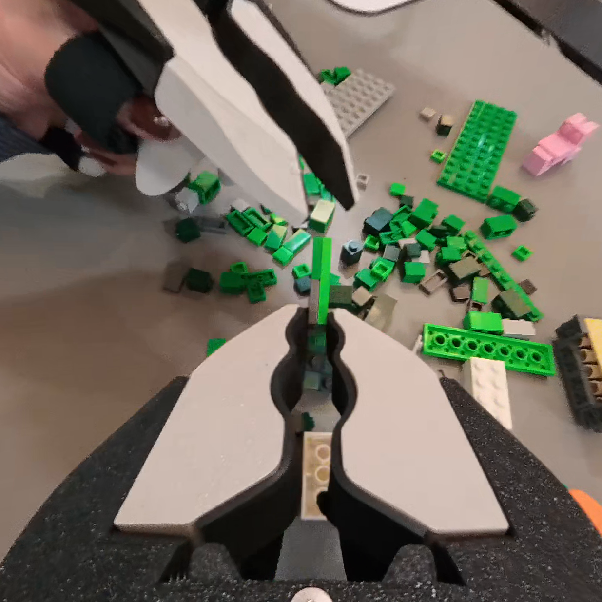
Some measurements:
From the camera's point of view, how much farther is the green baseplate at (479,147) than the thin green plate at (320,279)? 132 millimeters
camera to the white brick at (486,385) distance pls 170 millimeters
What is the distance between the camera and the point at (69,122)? 193 millimeters
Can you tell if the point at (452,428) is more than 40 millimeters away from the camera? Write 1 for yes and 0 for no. 1
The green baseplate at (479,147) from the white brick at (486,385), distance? 174 millimeters
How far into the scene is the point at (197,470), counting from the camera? 70 millimeters
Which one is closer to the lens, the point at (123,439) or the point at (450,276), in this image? The point at (123,439)
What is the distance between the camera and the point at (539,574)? 52 millimeters
